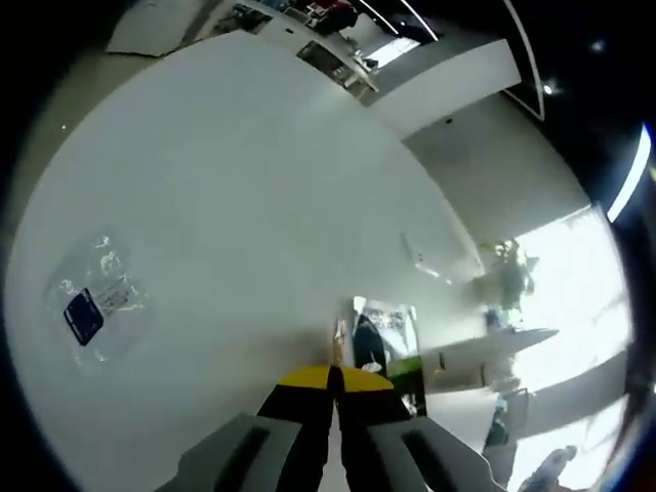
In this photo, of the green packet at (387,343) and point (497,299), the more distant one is point (497,299).
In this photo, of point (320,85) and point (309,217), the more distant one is point (320,85).
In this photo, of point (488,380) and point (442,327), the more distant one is point (442,327).
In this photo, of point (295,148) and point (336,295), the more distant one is point (295,148).
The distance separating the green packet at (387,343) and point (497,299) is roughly 966 mm.
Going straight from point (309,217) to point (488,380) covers 258 mm.
